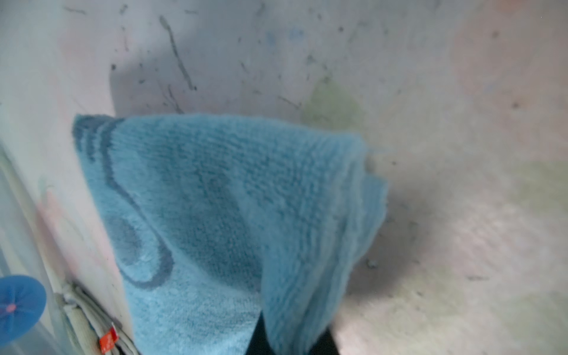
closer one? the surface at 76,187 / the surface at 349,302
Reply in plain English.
The surface at 349,302 is in front.
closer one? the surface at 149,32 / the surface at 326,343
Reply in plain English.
The surface at 326,343 is in front.
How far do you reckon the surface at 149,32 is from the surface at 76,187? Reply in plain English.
That's roughly 149mm.
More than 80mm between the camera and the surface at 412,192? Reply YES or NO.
NO
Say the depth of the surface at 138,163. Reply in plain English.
The camera is 76mm from the surface at 138,163.
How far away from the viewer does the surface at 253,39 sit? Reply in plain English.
I'd say 68mm.
